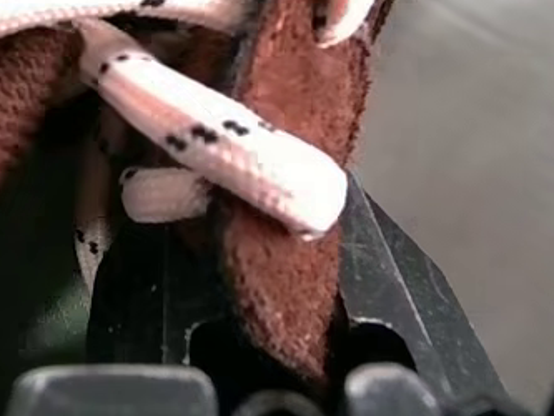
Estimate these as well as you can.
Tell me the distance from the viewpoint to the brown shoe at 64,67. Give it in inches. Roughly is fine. 2
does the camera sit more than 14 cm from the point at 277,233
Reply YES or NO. NO
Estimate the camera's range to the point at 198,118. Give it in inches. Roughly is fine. 2
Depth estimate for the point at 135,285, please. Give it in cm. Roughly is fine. 6
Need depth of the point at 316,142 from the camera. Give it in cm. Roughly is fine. 6
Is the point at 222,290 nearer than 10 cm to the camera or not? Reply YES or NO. YES
